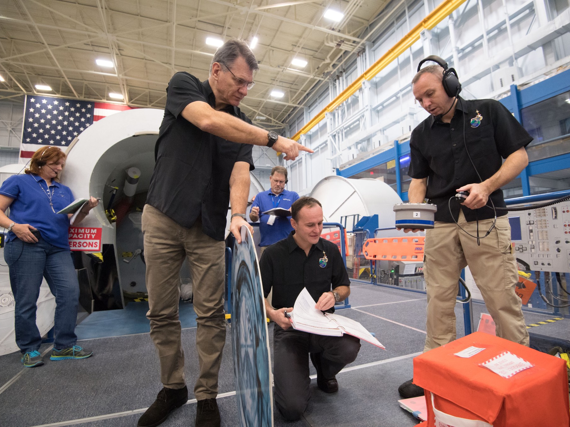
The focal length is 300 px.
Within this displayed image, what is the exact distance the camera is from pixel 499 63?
5.76 metres

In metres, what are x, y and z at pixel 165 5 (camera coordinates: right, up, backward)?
(-3.56, 6.25, -9.22)

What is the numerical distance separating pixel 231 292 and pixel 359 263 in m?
5.59

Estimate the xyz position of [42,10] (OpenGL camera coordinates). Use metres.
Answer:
(-7.23, 6.06, -9.26)

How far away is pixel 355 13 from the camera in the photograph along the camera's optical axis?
9514 millimetres

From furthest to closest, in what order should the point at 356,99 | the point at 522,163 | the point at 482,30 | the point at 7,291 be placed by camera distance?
1. the point at 356,99
2. the point at 482,30
3. the point at 7,291
4. the point at 522,163

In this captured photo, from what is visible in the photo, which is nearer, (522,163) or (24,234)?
(522,163)

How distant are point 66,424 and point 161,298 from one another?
0.72 m

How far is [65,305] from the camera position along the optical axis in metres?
2.21

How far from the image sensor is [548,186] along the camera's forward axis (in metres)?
5.81

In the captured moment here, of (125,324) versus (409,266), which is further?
(409,266)

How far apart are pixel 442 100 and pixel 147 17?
1110 centimetres

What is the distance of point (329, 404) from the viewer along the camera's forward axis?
1.52 metres

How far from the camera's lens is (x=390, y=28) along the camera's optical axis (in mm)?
9162

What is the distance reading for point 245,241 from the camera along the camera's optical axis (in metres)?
1.00

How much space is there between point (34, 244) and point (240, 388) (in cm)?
192

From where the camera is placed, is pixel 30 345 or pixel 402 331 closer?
pixel 30 345

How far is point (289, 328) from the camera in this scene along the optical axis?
5.29ft

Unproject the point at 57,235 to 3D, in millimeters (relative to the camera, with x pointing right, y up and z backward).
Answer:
(-1621, -157, -2215)

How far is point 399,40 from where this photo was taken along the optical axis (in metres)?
8.55

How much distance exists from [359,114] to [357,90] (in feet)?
3.10

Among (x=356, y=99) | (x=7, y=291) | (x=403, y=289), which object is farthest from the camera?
(x=356, y=99)

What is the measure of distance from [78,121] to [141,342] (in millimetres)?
10994
